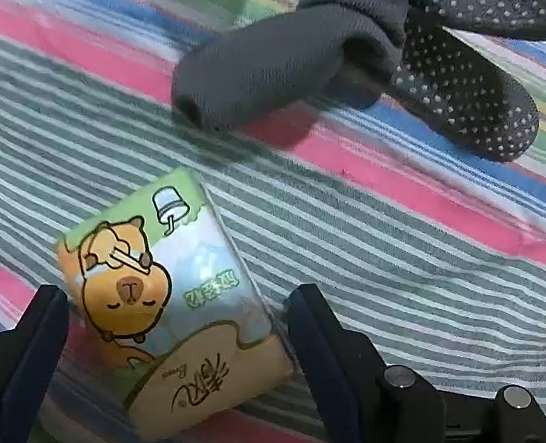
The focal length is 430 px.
Question: how far apart the cartoon capybara at (124, 293) and the point at (528, 279)
Answer: 0.118 m

Question: Depth to the cartoon capybara at (124, 293), please.
Answer: 0.103 m

Question: What's the range from the camera to the point at (103, 284)?
Answer: 0.103 m

Question: Looking at this photo, would you say the striped bedspread at (496, 251) is nearer to the camera than the point at (324, 324)?
Answer: nope

Question: From where this photo was taken, how far away is the point at (151, 51)?
Answer: 0.115 m

Question: Can you tell how far the point at (103, 231) is from the camera?
Answer: 0.104 m

Question: How far apart, point to point, are the striped bedspread at (496, 251) and the point at (103, 284)?
Answer: 0.113 m

